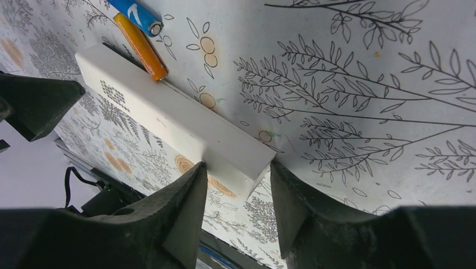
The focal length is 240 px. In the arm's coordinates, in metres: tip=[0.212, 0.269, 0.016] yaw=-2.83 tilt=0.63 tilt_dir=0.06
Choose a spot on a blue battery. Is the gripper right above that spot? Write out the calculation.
Blue battery: pixel (151, 22)
Spot straight below the gripper: (239, 166)
Offset right in the picture ≈ -0.061 m
Offset up in the picture ≈ 0.073 m
Picture right, in the arm's axes = (cos(yaw), sin(yaw)) = (cos(-2.83), sin(-2.83)) = (-0.952, -0.307)
Picture up, in the arm's axes = (-sin(yaw), cos(yaw)) = (0.307, -0.952)
Move = offset right × picture right + offset up × picture up = -0.061 × (-0.952, -0.307) + 0.073 × (0.307, -0.952) = (0.080, -0.051) m
Target = tip + move = (0.212, 0.269) + (0.080, -0.051) = (0.292, 0.218) m
Length of the move = √(0.080² + (-0.051)²) = 0.095 m
Lined up (within 0.02 m)? 0.095 ≥ 0.02, so no
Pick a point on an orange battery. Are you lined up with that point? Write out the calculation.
Orange battery: pixel (141, 46)
Spot straight below the gripper: (239, 166)
Offset right in the picture ≈ -0.076 m
Offset up in the picture ≈ 0.056 m
Picture right, in the arm's axes = (cos(yaw), sin(yaw)) = (cos(-2.83), sin(-2.83)) = (-0.952, -0.307)
Picture up, in the arm's axes = (-sin(yaw), cos(yaw)) = (0.307, -0.952)
Move = offset right × picture right + offset up × picture up = -0.076 × (-0.952, -0.307) + 0.056 × (0.307, -0.952) = (0.090, -0.030) m
Target = tip + move = (0.212, 0.269) + (0.090, -0.030) = (0.302, 0.239) m
Length of the move = √(0.090² + (-0.030)²) = 0.095 m
Lined up (within 0.02 m)? 0.095 ≥ 0.02, so no
